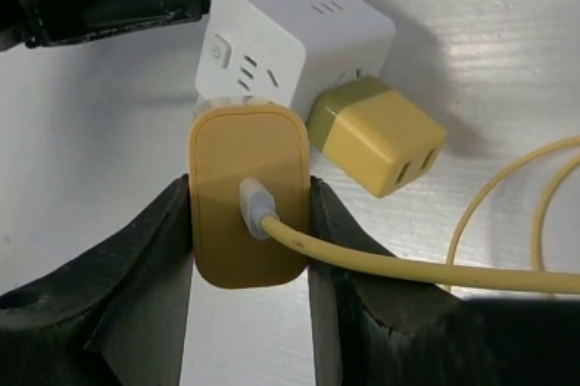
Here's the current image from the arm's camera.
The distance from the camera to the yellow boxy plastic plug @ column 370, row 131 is 228 mm.
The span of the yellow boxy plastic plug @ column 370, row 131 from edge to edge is 53 mm.
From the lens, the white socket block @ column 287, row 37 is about 225 mm away.
